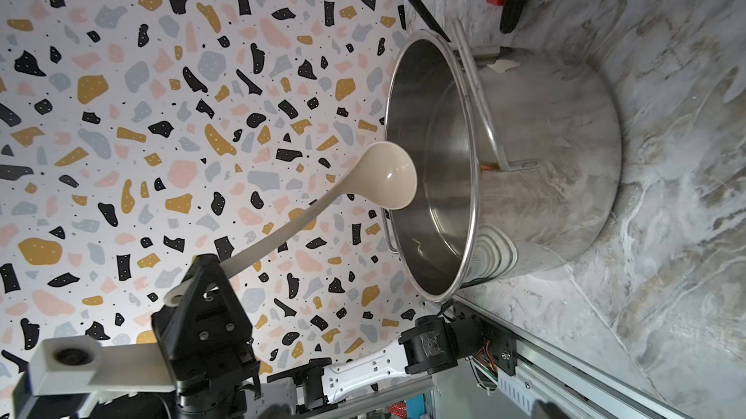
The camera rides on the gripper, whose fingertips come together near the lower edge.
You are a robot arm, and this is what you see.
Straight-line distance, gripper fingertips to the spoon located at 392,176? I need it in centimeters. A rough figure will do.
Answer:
28 centimeters
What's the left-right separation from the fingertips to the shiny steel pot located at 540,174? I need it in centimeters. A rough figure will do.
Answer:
right by 10 centimeters
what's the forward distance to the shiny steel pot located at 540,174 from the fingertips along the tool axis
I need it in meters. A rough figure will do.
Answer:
0.19 meters
